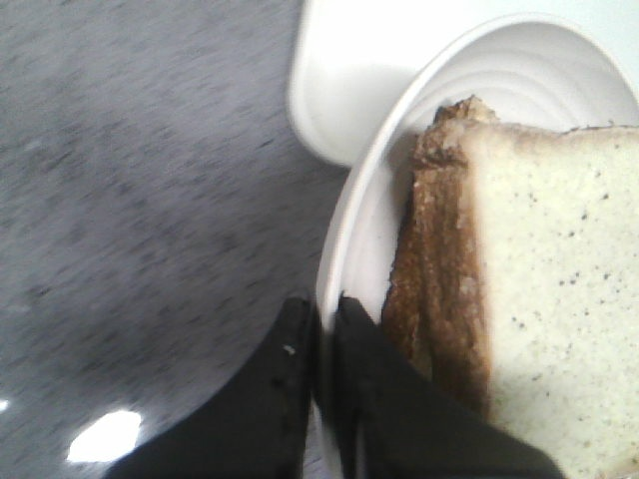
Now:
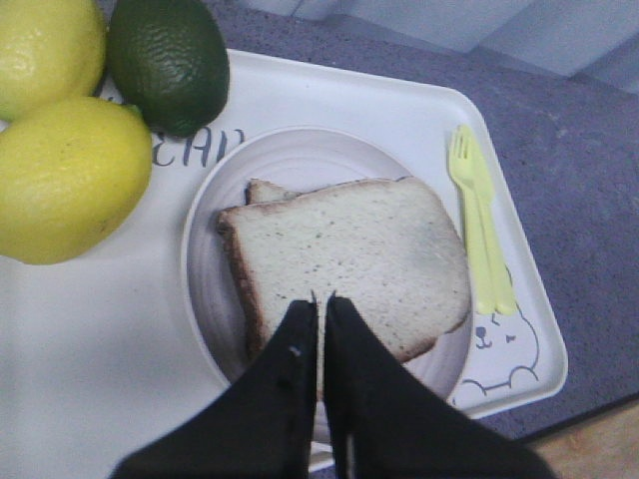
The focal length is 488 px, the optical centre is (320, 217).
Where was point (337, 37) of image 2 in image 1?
out of view
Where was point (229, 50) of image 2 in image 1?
out of view
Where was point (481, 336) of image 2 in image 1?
out of view
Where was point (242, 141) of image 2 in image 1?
out of view
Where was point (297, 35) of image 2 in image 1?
out of view
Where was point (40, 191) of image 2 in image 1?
out of view
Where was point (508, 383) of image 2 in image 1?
out of view
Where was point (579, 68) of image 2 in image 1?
out of view
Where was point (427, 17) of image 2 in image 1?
out of view
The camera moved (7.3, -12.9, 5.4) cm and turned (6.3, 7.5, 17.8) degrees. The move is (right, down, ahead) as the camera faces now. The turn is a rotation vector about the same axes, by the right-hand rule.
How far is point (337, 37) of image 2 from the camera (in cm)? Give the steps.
Match in image 1: out of view, so can't triangulate
Estimated depth: about 41.0 cm
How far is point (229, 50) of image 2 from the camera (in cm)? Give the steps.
Match in image 1: out of view, so can't triangulate
Estimated depth: about 33.0 cm
